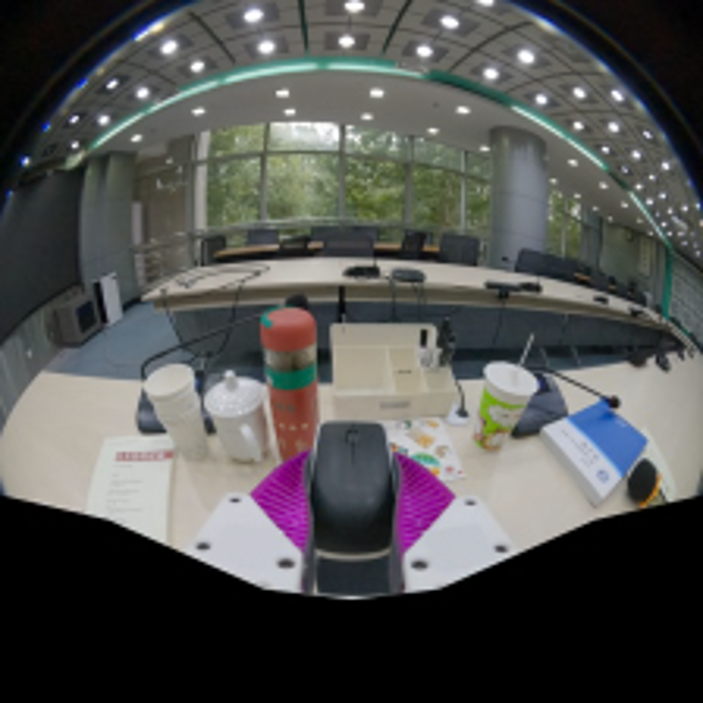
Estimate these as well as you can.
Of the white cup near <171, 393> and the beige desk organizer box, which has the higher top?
white cup
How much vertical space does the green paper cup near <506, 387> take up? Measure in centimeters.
13.7
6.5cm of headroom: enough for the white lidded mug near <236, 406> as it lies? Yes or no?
no
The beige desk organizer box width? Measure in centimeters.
21.9
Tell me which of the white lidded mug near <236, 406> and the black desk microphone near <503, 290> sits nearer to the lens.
white lidded mug
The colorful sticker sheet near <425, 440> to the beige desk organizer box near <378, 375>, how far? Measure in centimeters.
14.8
